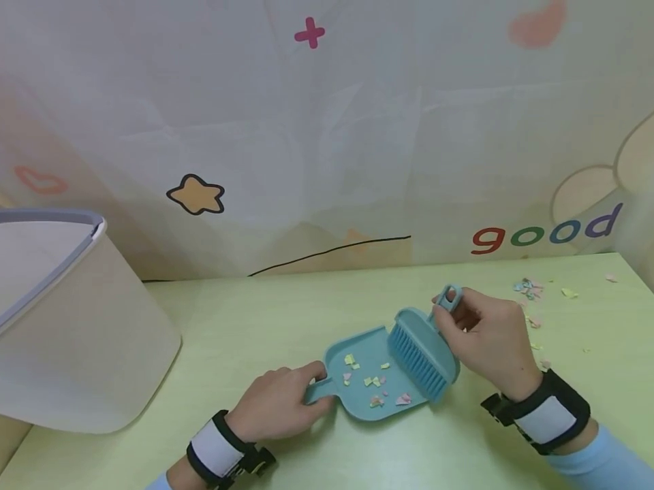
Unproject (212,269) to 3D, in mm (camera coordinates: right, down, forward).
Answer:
(-227, 54, 707)

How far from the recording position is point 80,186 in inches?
22.05

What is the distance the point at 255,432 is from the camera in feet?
1.300

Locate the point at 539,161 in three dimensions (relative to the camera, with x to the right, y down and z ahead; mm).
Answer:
(320, -140, 507)

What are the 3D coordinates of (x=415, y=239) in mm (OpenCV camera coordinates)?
(163, -11, 630)

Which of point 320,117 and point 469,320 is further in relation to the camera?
point 320,117

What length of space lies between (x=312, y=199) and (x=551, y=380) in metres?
0.411

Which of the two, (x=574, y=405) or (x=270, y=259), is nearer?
(x=574, y=405)

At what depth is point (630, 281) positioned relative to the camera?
1.880 feet

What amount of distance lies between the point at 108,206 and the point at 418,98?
19.87 inches

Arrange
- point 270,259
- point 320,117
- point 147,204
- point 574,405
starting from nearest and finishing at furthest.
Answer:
1. point 574,405
2. point 320,117
3. point 147,204
4. point 270,259

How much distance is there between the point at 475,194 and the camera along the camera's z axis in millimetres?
553

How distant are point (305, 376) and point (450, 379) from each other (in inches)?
7.33

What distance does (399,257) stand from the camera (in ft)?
2.203

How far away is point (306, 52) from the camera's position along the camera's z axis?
415 millimetres

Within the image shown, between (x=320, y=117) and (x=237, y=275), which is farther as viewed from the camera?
(x=237, y=275)

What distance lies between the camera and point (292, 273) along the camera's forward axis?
71.3 centimetres

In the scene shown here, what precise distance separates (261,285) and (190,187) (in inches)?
10.09

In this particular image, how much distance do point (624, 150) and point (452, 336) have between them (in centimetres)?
42.6

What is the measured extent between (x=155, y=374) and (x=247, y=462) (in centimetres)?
24.8

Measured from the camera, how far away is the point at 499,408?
14.19 inches

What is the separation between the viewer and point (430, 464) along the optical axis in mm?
433

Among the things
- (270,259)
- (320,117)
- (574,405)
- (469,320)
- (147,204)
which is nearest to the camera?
(574,405)
